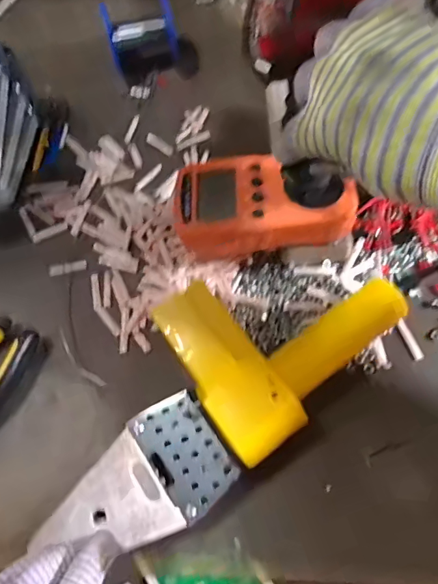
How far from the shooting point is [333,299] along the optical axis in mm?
335

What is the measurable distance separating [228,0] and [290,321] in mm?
396

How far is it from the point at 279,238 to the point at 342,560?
21.1 cm

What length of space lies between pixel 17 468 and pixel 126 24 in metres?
0.404

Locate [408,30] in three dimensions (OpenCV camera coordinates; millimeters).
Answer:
(90, -125, 209)

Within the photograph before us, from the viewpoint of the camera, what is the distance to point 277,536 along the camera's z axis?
280mm

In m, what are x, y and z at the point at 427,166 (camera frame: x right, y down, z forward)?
(0.092, -0.055, 0.194)

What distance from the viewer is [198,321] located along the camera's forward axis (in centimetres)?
28.6

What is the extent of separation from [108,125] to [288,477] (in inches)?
13.90

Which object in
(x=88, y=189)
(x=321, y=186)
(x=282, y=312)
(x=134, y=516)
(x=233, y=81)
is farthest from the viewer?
(x=233, y=81)

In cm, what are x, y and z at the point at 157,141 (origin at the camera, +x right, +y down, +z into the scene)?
(-5.9, -14.4, 42.3)

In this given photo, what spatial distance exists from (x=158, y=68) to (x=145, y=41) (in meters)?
0.043

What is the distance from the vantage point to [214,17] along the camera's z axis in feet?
1.652

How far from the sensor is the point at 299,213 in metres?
0.303

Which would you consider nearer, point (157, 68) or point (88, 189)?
point (88, 189)

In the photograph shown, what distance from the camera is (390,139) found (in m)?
0.198

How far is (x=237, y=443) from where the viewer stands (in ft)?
0.846

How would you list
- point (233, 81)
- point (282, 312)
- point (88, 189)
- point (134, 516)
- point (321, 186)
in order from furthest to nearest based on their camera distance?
1. point (233, 81)
2. point (88, 189)
3. point (282, 312)
4. point (321, 186)
5. point (134, 516)

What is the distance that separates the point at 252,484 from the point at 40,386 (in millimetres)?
168

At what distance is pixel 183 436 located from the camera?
28.0 cm

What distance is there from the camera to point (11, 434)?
1.025 feet

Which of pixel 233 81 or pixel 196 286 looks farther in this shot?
pixel 233 81

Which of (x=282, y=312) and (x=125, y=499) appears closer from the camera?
(x=125, y=499)
